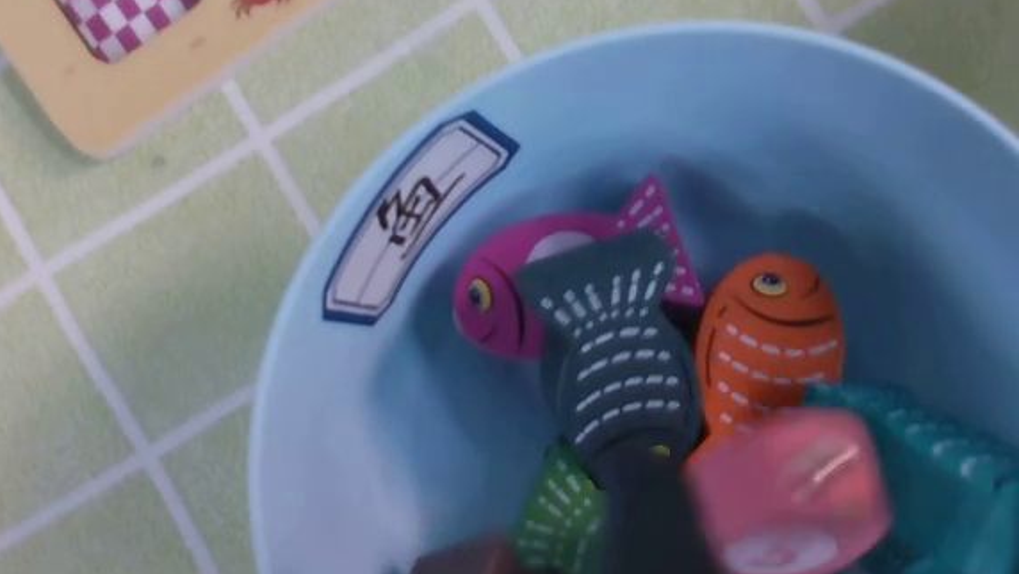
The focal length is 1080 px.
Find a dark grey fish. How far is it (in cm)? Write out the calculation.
Pixel: (619, 355)
Edges: (548, 379), (684, 338)
Span in pixels = √((684 - 548)² + (379 - 338)²) = 142 px
Actual span ≈ 2.3 cm
Depth = focal length · actual span / span in pixels = 1080 · 2.3 / 142 = 17.5 cm
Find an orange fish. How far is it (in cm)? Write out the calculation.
Pixel: (770, 336)
Edges: (698, 366), (835, 302)
Span in pixels = √((835 - 698)² + (366 - 302)²) = 151 px
Actual span ≈ 2.5 cm
Depth = focal length · actual span / span in pixels = 1080 · 2.5 / 151 = 17.9 cm
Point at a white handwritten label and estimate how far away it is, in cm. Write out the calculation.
Pixel: (415, 214)
Edges: (326, 319), (488, 123)
Span in pixels = √((488 - 326)² + (319 - 123)²) = 254 px
Actual span ≈ 3.8 cm
Depth = focal length · actual span / span in pixels = 1080 · 3.8 / 254 = 16.2 cm
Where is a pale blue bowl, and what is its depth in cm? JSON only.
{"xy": [415, 455], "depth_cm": 19.0}
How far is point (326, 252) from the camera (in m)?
0.15
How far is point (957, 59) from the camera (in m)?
0.19
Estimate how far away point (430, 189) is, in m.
0.17
